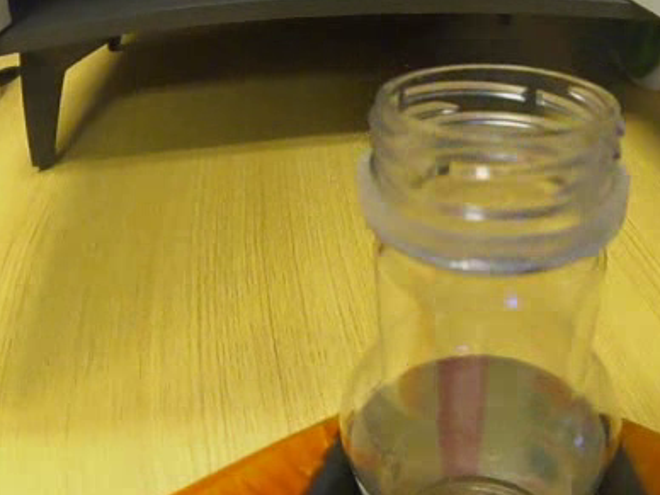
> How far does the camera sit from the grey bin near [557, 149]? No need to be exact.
Not visible.
> From the spot at pixel [203, 273], how far is the spot at pixel [431, 439]? No need to be exact.
0.19 metres.
> Estimate the real-world distance between the table near [82, 325] and the spot at pixel [659, 303]. No need to be exact.
0.28 metres.
